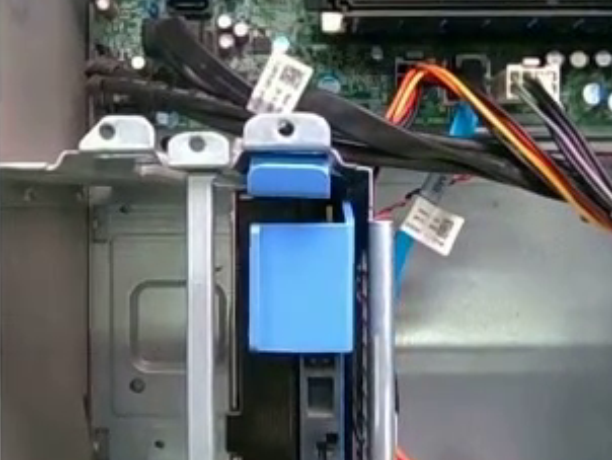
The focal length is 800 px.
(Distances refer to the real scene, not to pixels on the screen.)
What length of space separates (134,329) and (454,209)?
0.443ft

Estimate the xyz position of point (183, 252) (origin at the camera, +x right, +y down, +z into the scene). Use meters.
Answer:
(-0.048, 0.009, 0.316)

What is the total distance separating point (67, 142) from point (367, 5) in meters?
0.118

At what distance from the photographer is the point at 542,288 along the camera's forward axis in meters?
0.320

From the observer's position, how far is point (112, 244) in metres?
0.316

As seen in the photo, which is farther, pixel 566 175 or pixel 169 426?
pixel 169 426

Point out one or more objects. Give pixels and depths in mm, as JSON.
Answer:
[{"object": "disk", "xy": [302, 323], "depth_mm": 162}]

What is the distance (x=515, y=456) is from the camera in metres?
0.322

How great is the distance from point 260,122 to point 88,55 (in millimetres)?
161

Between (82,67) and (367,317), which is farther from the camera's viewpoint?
(82,67)

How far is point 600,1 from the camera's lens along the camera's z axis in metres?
0.293

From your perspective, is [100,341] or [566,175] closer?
[566,175]

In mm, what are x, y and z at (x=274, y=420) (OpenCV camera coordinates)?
(-7, 39, 167)

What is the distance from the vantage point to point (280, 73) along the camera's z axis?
0.747ft

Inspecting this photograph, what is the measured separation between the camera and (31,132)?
0.234 meters

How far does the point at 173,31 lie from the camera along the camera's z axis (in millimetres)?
248

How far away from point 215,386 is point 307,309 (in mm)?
25

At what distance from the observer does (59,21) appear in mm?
264
